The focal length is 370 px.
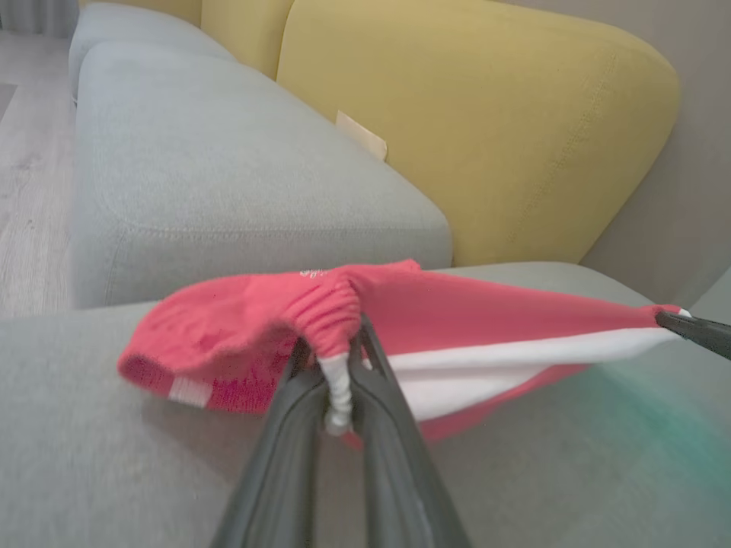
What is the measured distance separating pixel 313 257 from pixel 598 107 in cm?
46.2

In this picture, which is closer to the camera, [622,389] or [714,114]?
[622,389]

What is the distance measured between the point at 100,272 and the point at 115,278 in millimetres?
21

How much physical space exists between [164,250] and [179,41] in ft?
4.414

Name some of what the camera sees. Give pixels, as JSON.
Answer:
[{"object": "garment", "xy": [472, 320]}]

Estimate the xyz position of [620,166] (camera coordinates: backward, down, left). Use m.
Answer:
(-0.653, -0.180, -0.426)

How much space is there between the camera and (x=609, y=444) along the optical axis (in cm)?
25.3

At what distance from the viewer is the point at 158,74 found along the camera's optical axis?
0.794 m

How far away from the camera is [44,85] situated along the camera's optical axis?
5.172ft

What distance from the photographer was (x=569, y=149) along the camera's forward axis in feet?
1.920

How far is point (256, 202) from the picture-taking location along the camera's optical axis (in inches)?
18.47

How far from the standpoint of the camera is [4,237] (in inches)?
29.17

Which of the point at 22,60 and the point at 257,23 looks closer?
the point at 257,23

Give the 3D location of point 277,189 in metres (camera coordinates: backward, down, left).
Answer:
(-0.501, -0.114, 0.119)

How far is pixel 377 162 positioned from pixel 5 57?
2340mm

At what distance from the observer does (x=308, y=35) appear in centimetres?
115.6

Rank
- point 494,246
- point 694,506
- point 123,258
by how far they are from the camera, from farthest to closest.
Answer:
point 494,246 > point 123,258 > point 694,506

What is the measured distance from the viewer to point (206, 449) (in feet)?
0.556
